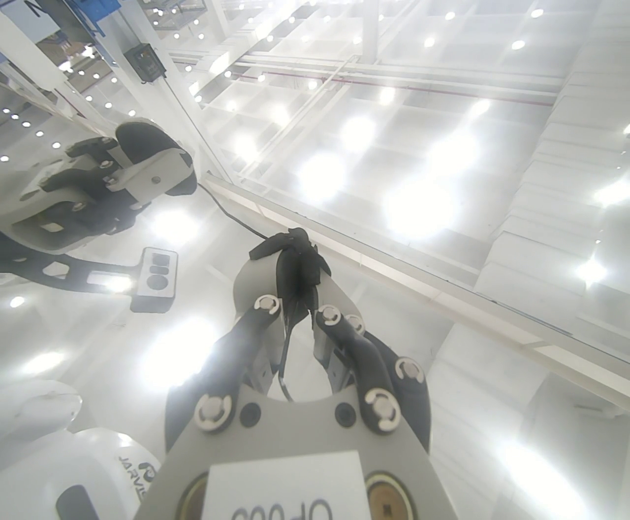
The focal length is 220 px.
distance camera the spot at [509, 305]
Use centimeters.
401.9 centimeters

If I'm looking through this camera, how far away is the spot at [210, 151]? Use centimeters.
568.9 centimeters

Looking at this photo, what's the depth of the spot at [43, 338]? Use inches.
154.2 inches

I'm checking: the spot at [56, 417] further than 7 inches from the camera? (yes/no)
yes

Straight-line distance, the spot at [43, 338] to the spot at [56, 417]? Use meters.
5.646 meters

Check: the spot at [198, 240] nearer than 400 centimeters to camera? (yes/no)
no

